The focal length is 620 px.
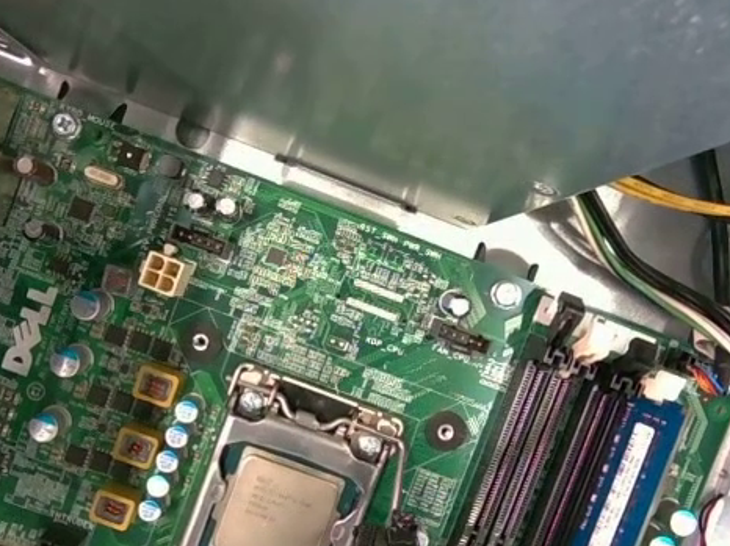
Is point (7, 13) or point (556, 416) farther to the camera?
point (556, 416)

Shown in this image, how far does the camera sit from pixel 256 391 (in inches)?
6.87

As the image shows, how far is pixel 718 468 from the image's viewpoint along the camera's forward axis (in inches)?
7.63

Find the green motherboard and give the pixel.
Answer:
[320, 301]

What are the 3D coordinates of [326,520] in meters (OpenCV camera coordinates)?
(-0.011, 0.070, 0.171)

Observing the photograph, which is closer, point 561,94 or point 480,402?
point 561,94

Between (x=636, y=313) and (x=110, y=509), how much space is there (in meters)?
0.164

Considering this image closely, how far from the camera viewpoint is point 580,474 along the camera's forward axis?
17.5 cm

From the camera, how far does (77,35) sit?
12.9 cm

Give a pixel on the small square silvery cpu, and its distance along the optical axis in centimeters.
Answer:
(270, 513), 17.0 centimeters

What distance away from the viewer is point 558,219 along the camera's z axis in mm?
192

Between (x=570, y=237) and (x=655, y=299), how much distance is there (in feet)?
0.101

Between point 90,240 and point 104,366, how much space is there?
0.036 meters

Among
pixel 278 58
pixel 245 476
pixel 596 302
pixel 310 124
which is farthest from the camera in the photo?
pixel 596 302

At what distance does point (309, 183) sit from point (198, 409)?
0.237ft

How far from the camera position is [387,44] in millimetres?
77

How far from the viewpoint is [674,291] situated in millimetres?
182

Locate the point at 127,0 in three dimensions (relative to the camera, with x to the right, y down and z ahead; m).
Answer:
(-0.037, -0.042, 0.097)

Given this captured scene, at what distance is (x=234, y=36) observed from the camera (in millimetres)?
96
